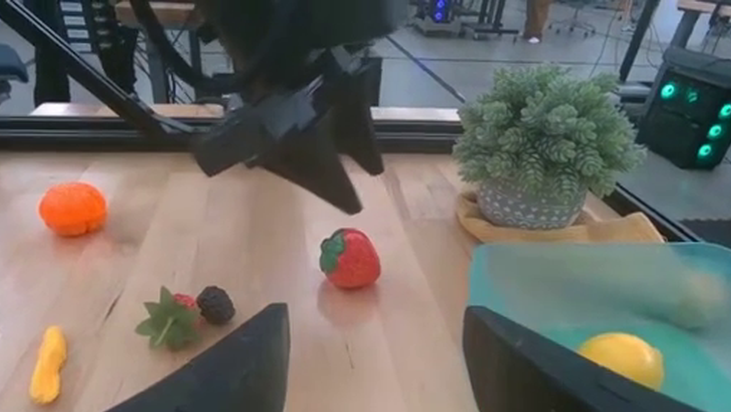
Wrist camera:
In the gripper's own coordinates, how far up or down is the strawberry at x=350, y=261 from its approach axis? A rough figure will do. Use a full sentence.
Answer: The gripper's vertical error to the strawberry at x=350, y=261, expressed in its own frame, is 7 centimeters down.
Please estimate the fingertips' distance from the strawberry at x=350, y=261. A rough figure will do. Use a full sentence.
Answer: The distance separating the strawberry at x=350, y=261 from the fingertips is 24 centimeters.
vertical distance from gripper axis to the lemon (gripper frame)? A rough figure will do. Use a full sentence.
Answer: Measured in the wrist cam image, the lemon's vertical distance from the end effector's aim line is 9 centimeters down.
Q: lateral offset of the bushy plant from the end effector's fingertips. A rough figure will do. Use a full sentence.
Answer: The side-to-side move that centers the gripper on the bushy plant is 16 centimeters to the right.
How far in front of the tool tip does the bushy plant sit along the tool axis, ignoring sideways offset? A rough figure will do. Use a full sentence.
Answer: Only counting the approach direction, the bushy plant is forward of the fingertip plane by 27 centimeters.
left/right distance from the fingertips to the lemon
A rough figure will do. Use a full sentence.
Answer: The sideways correction needed to align the end effector with the lemon is 15 centimeters to the right.
